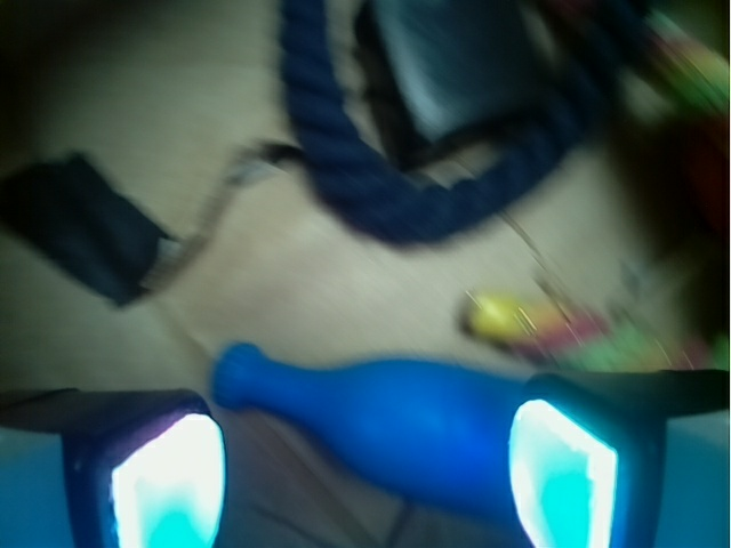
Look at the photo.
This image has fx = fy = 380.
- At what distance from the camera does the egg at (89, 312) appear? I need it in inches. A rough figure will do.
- I don't see the egg anywhere in the frame.
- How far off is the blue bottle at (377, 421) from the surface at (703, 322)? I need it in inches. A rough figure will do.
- 4 inches.
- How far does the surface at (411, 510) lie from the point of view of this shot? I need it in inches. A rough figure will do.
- 4 inches.
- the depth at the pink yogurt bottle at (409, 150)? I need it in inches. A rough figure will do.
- This image doesn't seem to have a pink yogurt bottle in it.
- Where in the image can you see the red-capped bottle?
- The camera can't see the red-capped bottle from here.
